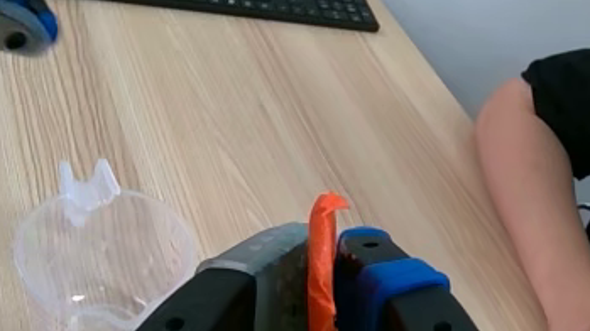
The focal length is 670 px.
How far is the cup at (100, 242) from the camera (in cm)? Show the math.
True size: about 9.2 cm
Edges: (31, 311), (148, 197)
Size in the image = sqrt((148 - 31)^2 + (311 - 197)^2) = 163 px
Distance from the camera = focal length * true size / size in the image = 670 * 9.2 / 163 = 37.8 cm
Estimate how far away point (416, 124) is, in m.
0.727
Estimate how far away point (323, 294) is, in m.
0.115
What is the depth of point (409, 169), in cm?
66.6
